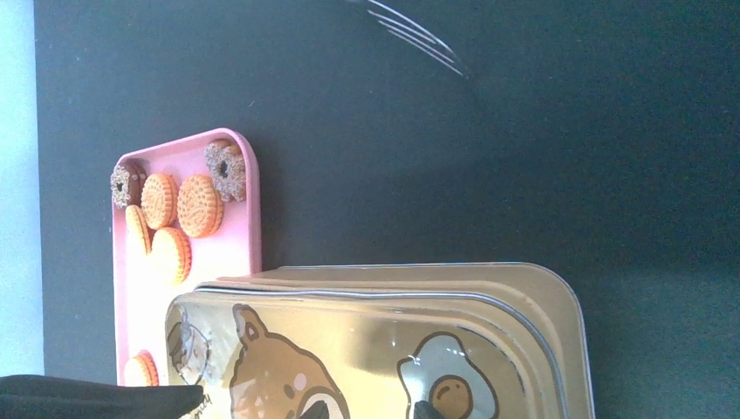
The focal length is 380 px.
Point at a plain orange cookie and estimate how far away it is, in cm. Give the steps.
Pixel: (170, 244)
Endpoints: (171, 227), (171, 284)
Span in the image = 284 - 227 = 57 px
Physical span ≈ 4.5 cm
Distance from the camera = focal length * physical span / span in the image = 380 * 4.5 / 57 = 30.0 cm
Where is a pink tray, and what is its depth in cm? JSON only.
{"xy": [227, 253], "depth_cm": 26.8}
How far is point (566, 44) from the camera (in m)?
0.142
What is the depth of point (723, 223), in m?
0.117
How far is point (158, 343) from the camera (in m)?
0.335
